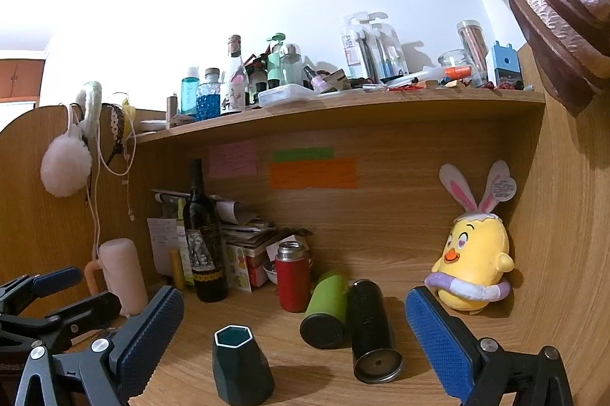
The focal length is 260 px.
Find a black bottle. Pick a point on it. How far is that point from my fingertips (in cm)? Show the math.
Where the fingertips would meet: at (296, 287), depth: about 12.9 cm
Black bottle: at (201, 223), depth: about 48.6 cm
Ahead = object depth - fingertip depth = 48.6 - 12.9 = 35.7 cm
Right of the fingertips: about -18.1 cm
Down from the fingertips: about -2.1 cm
Distance = sqrt(ahead^2 + right^2 + down^2) = sqrt(35.7^2 + (-18.1)^2 + (-2.1)^2) = 40.1 cm
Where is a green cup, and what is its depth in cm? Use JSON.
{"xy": [323, 325], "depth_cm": 34.9}
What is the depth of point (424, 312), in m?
0.089
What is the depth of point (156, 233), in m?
0.570
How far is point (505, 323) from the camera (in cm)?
31.3
